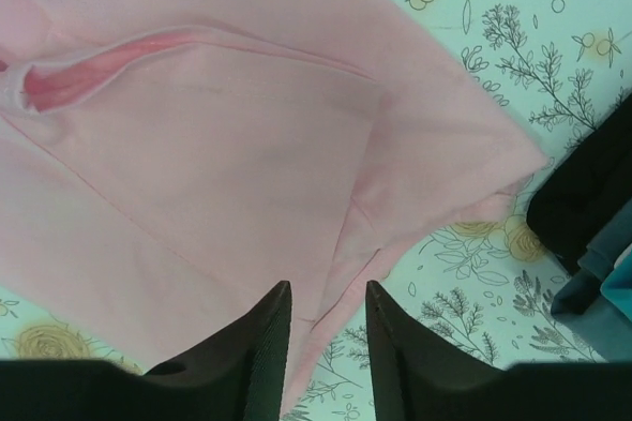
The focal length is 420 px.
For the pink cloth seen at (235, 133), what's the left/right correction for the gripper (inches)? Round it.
left 2in

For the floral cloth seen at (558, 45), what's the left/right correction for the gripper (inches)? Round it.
right 4in

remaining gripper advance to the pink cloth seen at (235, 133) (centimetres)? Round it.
9cm

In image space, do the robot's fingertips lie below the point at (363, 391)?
no

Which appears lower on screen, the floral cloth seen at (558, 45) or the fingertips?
the fingertips

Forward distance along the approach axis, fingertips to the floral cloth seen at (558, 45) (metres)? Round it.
0.11m

